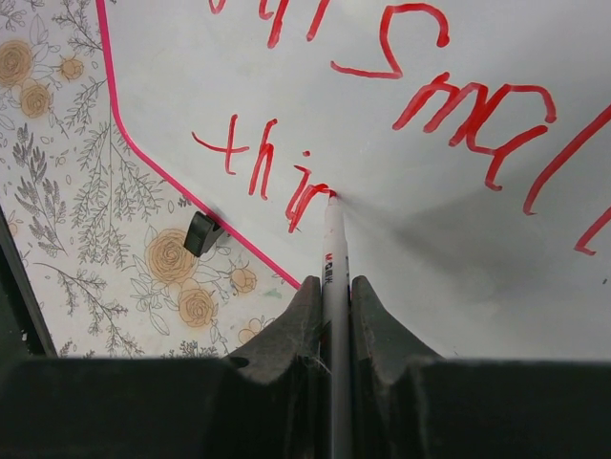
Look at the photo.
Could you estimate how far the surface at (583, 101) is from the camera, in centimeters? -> 10.9 centimeters.
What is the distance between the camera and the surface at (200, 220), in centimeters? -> 25.7 centimeters.
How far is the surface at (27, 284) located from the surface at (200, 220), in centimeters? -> 17.4 centimeters.
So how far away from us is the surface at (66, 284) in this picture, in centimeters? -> 32.3 centimeters.
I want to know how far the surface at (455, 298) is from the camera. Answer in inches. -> 6.9 inches.
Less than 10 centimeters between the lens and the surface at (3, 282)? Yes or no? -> No.
